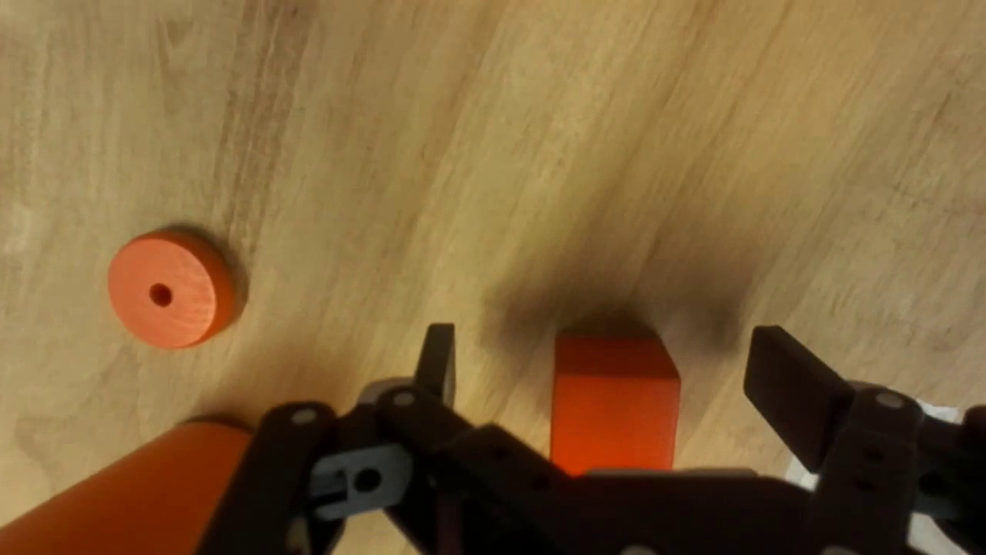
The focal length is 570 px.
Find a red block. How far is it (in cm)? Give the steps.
Location: (615, 419)
Endpoints: (553, 405), (679, 405)
Size in pixels = 679 - 553 = 126 px
True size: about 3.3 cm
Distance from the camera = focal length * true size / size in pixels = 570 * 3.3 / 126 = 14.9 cm
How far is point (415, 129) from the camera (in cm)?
16.2
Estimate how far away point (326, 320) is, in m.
0.18
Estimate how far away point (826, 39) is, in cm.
14.5
